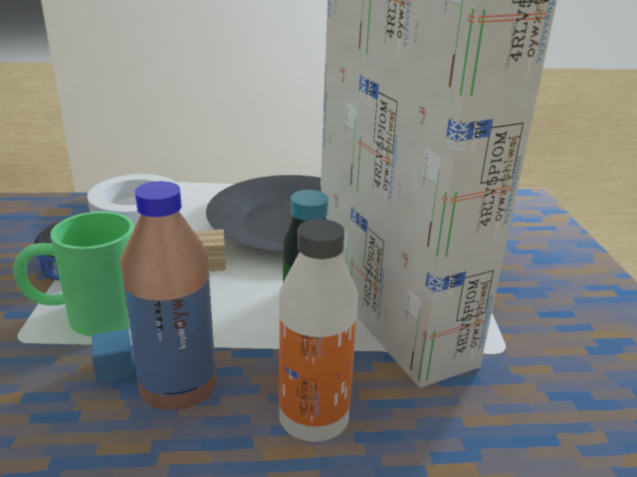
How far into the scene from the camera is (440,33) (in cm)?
38.8

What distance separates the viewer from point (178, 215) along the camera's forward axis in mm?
419

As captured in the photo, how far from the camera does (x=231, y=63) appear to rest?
6.346ft

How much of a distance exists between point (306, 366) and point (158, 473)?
0.125 metres

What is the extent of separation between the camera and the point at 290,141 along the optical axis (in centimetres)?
207.9

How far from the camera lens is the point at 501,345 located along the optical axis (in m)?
0.549

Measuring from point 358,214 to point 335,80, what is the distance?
0.117 m

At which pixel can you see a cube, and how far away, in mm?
(112, 356), 481 mm

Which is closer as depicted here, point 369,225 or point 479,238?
point 479,238

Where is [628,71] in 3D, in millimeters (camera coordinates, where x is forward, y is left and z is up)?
(5196, -2636, 1426)

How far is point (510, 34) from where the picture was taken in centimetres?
37.4

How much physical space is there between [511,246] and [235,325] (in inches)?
13.44

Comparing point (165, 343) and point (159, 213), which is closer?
point (159, 213)

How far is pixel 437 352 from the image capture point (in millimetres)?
485

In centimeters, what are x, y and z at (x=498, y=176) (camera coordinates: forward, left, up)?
(42.5, -12.5, 4.3)

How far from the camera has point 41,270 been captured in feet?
2.040

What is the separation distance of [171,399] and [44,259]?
0.779 ft

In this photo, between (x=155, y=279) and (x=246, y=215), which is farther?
(x=246, y=215)
